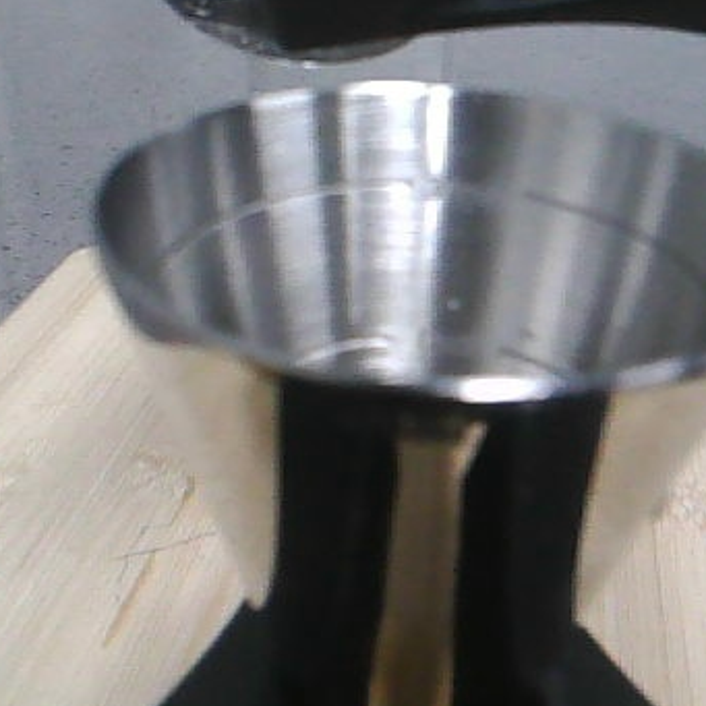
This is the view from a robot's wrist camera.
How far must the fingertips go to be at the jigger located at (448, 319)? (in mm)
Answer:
Looks like 45 mm.
